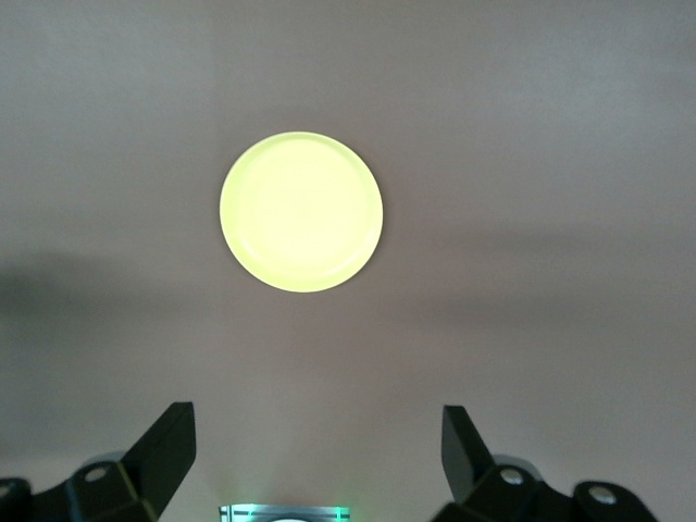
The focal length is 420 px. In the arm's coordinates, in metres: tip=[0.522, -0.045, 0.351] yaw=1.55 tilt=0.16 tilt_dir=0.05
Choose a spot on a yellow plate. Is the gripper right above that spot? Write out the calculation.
Yellow plate: pixel (300, 201)
Going straight down, the gripper lands at: (335, 233)
Gap right in the picture: about -0.039 m
Gap up in the picture: about 0.038 m
Picture right, in the arm's axes = (cos(yaw), sin(yaw)) = (cos(1.55), sin(1.55)) = (0.021, 1.000)
Picture up, in the arm's axes = (-sin(yaw), cos(yaw)) = (-1.000, 0.021)
Move = gap right * picture right + gap up * picture up = -0.039 * (0.021, 1.000) + 0.038 * (-1.000, 0.021) = (-0.039, -0.038) m
Goal = tip + move = (0.522, -0.045) + (-0.039, -0.038) = (0.483, -0.083) m
Length of the move = sqrt((-0.039)^2 + (-0.038)^2) = 0.054 m
Lined up (within 0.02 m)? 0.054 >= 0.02, so no
